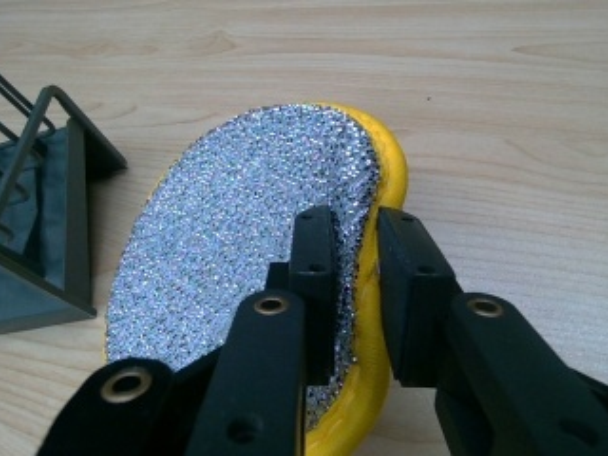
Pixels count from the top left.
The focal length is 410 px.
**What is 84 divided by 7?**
84 divided by 7 is 12.

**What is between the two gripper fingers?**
The edge of the silver and yellow scrubbing pad is between the gripper fingers.

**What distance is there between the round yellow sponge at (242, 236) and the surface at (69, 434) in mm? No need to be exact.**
82 mm.

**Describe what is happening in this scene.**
A black two-fingered gripper is closed around the edge of a rounded scrubbing pad with a sparkly silver face and a yellow border. The pad is over a light surface with a wood-grain pattern. Part of a dark rack-like object with bars is visible at the left.

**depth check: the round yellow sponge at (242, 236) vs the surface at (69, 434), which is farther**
The round yellow sponge at (242, 236).

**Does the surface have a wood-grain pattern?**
Yes, the light surface shows a wood-grain pattern.

